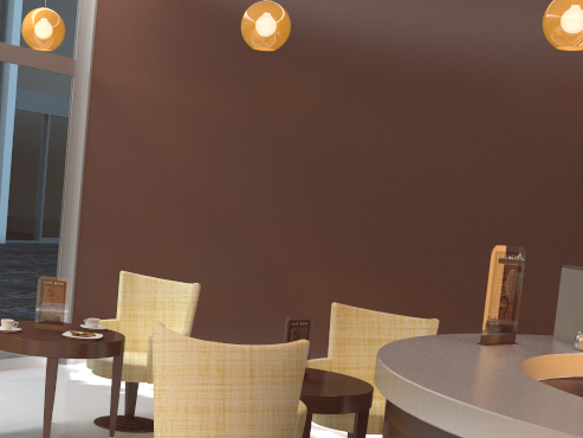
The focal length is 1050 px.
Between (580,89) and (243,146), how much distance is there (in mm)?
2683

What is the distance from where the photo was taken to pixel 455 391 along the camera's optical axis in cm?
317

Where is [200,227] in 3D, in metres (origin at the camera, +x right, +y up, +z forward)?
(-0.73, -0.07, 8.40)

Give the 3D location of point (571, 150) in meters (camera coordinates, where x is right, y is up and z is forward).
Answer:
(1.68, 0.40, 6.55)

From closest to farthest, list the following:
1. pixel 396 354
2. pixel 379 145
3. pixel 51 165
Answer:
pixel 396 354, pixel 379 145, pixel 51 165

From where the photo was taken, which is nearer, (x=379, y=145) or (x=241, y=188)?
(x=379, y=145)

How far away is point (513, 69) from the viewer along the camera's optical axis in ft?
22.6

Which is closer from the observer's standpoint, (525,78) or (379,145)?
(525,78)

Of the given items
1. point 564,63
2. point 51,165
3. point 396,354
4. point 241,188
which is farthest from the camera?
point 51,165

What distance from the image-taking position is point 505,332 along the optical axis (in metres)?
4.54

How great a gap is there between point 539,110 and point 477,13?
83 cm

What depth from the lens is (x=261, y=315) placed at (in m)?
8.06

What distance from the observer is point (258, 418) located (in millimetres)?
4536

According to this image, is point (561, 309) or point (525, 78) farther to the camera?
point (525, 78)

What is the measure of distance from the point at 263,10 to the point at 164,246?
9.41ft

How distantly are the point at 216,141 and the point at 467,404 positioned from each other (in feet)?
18.3

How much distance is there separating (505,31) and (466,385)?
13.5 feet

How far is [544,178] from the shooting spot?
263 inches

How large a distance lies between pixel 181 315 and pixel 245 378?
8.99 ft

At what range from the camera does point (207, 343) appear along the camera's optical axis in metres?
4.49

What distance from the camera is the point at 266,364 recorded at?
4507 millimetres

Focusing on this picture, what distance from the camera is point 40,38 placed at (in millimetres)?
7134

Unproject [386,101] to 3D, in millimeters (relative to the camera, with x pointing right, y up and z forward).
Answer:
(653, 817, 7518)
